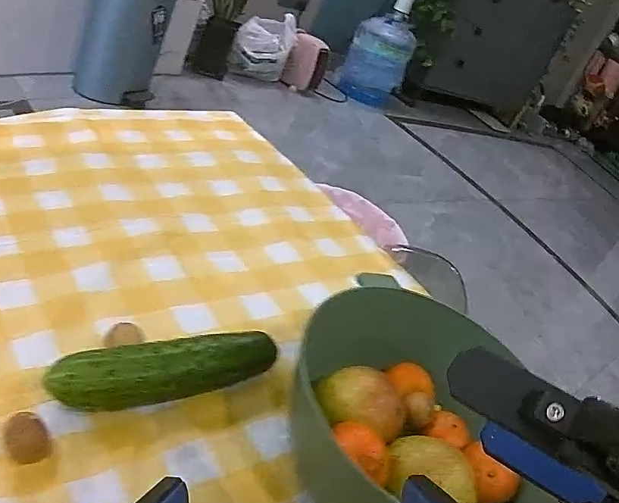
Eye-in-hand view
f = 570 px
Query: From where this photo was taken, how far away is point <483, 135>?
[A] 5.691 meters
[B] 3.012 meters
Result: B
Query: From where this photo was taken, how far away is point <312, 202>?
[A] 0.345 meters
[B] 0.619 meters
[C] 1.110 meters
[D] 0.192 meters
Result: B
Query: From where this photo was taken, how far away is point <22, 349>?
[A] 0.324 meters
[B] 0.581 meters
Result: A
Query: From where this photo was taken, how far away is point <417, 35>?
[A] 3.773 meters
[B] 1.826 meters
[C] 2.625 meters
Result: C
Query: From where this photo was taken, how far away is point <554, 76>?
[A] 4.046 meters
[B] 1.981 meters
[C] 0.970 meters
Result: A
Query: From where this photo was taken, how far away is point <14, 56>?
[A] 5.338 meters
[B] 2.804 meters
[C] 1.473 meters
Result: C
